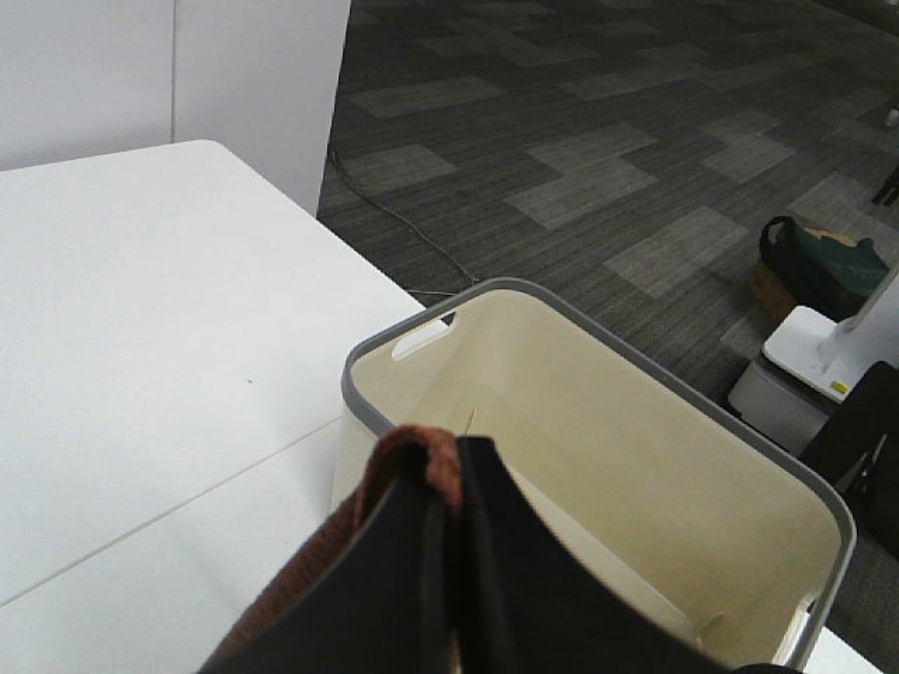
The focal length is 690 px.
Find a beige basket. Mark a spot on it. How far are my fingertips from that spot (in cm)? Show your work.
Where the fingertips would meet: pixel (446, 488), depth ~ 12.1 cm
Beige basket: pixel (684, 511), depth ~ 62.7 cm
Ahead = object depth - fingertip depth = 62.7 - 12.1 = 50.6 cm
Right of the fingertips ~ 21.4 cm
Down from the fingertips ~ 15.3 cm
Total distance = sqrt(ahead**2 + right**2 + down**2) = sqrt(50.6**2 + 21.4**2 + 15.3**2) = 57.0 cm
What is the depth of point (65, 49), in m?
0.97
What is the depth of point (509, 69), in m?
4.22
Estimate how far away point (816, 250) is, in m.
2.42
